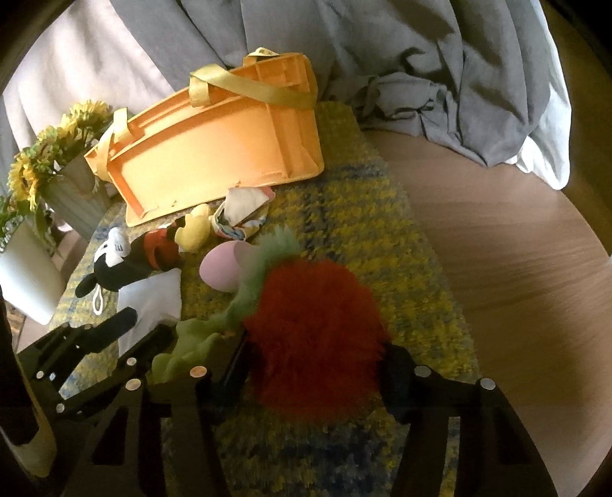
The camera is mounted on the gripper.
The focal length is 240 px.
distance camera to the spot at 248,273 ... 111 millimetres
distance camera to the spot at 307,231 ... 203 millimetres
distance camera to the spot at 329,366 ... 81 millimetres
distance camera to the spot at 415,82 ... 275 millimetres
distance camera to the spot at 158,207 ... 267 millimetres
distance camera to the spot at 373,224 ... 194 millimetres
